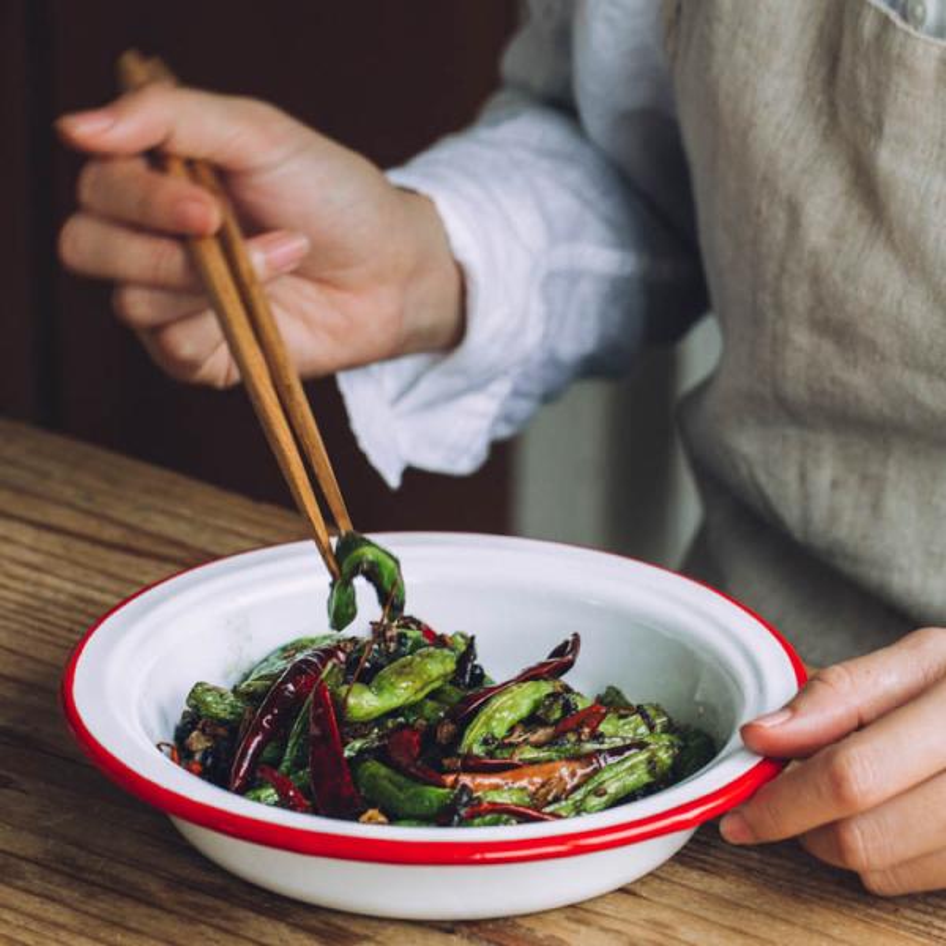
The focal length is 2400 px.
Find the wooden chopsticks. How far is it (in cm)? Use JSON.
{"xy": [256, 339], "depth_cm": 80.8}
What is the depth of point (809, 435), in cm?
96.3
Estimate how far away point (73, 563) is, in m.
0.89
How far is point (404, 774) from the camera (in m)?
0.69
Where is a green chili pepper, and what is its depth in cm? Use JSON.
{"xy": [621, 778], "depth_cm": 69.9}
